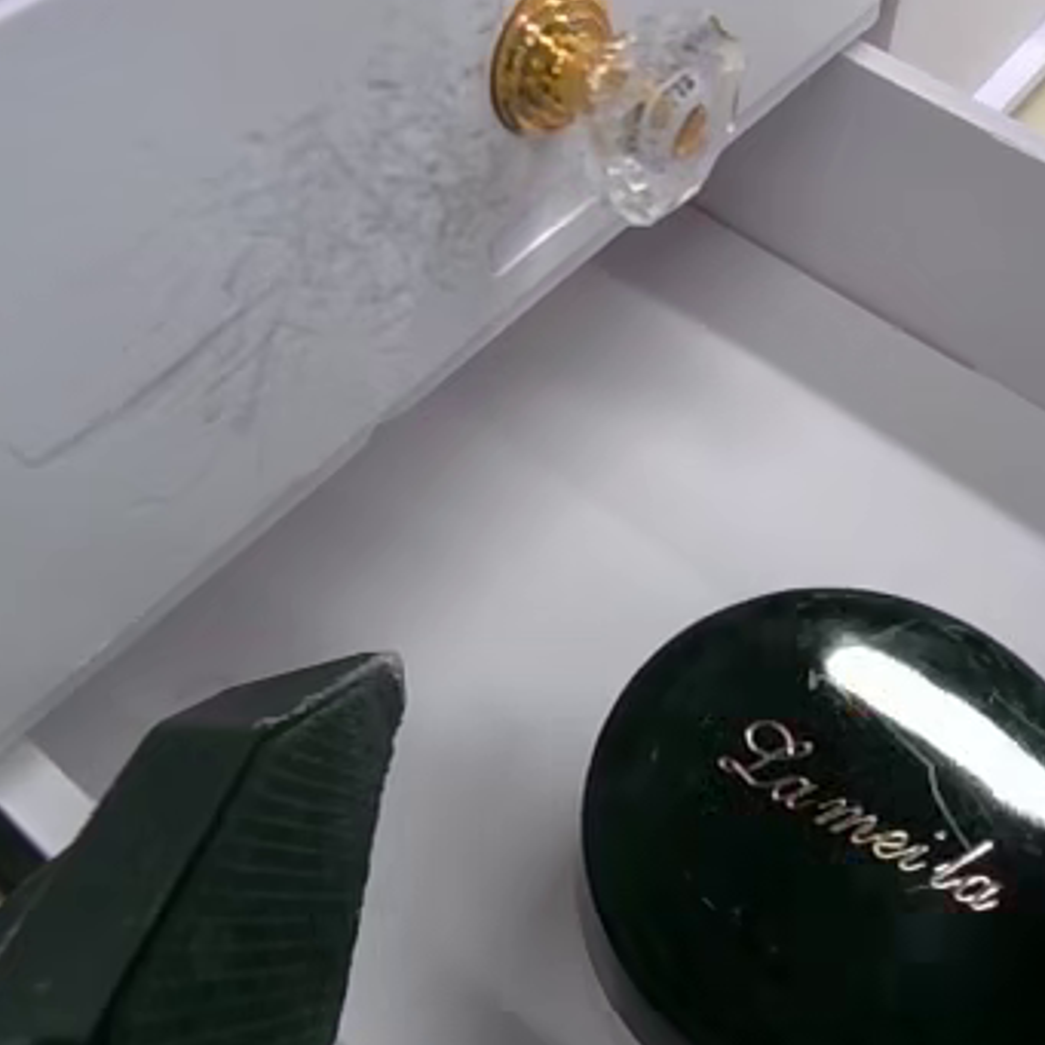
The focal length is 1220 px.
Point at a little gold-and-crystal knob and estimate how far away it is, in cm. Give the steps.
Position in the image: (648, 96)
Edge pixels: (519, 0), (716, 156)
Size in the image = √((716 − 519)² + (156 − 0)²) = 251 px
Physical size ≈ 2.2 cm
Distance = focal length × physical size ÷ size in the image = 1220 × 2.2 ÷ 251 = 10.7 cm
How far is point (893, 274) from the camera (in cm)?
18.1
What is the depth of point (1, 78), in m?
0.07
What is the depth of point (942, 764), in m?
0.09
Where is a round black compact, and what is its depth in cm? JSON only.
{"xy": [859, 844], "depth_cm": 8.8}
